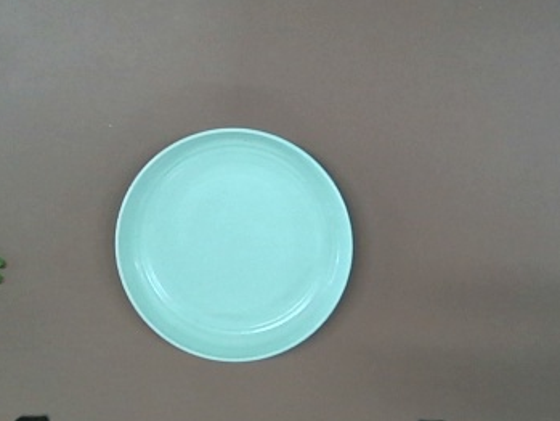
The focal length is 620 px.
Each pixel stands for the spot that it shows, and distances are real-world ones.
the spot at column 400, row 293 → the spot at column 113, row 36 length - 33cm
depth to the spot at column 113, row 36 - 52cm
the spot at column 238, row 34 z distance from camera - 52cm
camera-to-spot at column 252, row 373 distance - 56cm
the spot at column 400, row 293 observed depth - 54cm
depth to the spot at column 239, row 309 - 55cm
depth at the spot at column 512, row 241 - 54cm
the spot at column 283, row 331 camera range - 54cm
